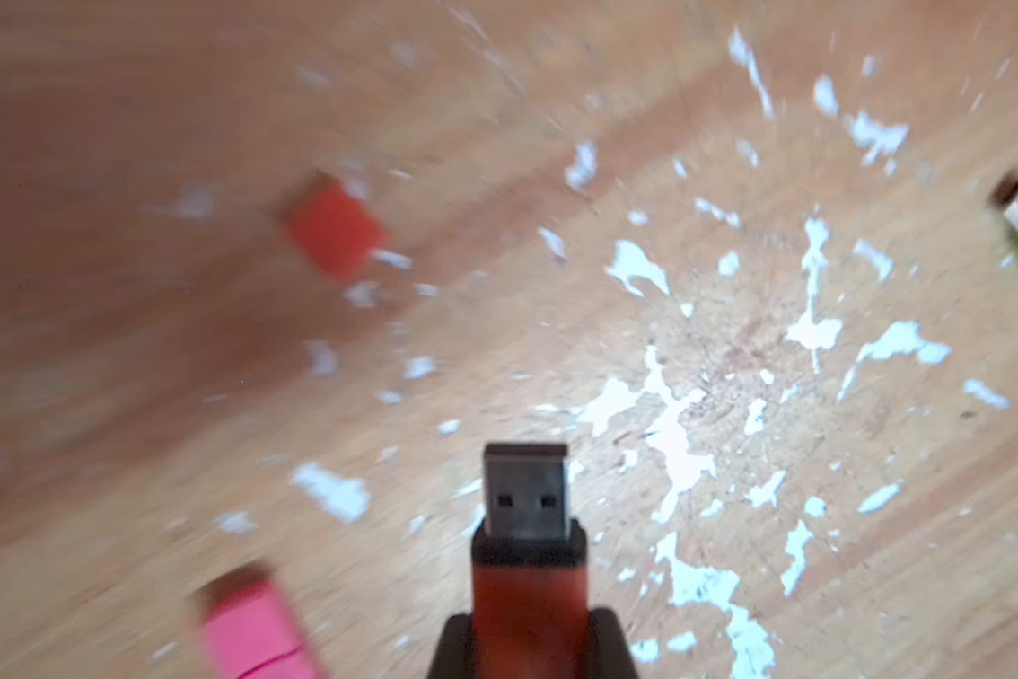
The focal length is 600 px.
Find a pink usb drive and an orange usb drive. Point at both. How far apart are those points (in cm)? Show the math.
Pink usb drive: pixel (261, 657), depth ≈ 15.1 cm
Orange usb drive: pixel (530, 541), depth ≈ 8.4 cm
Difference in the image plane ≈ 8.6 cm
Depth difference = 15.1 − 8.4 = 6.7 cm
Straight-line distance = √(difference in the image plane² + depth difference²) = √(8.6² + 6.7²) = 10.9 cm
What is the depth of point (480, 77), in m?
0.149
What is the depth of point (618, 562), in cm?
17.5
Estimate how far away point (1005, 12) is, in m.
0.177
